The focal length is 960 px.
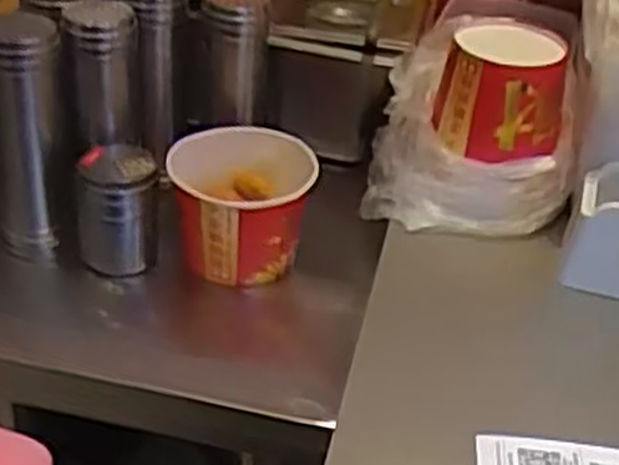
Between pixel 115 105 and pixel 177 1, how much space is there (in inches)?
4.36

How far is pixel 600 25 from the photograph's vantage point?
81.4 centimetres

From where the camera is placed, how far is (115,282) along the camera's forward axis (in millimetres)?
858

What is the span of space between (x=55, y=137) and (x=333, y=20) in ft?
1.08

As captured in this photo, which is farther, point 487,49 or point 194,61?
point 194,61

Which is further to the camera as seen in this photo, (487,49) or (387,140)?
(387,140)

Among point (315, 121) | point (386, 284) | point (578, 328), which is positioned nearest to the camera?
point (578, 328)

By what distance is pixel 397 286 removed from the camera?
0.89 metres

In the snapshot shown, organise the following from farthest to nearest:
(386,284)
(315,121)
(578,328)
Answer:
(315,121), (386,284), (578,328)

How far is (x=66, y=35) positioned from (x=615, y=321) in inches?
20.40

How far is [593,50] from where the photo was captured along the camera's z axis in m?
0.78

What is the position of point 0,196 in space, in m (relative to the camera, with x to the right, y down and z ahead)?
(-0.268, -0.032, 0.863)

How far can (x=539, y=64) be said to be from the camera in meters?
0.80

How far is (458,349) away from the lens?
846 millimetres

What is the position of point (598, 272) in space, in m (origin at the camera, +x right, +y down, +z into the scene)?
(0.242, 0.034, 0.794)

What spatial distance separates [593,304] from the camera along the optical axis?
0.81 meters

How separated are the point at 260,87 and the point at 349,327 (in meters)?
0.26

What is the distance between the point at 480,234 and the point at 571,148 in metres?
0.11

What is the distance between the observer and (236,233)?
82.6 cm

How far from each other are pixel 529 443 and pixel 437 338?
0.711ft

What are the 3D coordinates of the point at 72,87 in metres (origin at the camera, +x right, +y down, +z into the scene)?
(-0.205, -0.125, 0.852)

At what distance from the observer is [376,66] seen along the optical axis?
94.9 centimetres
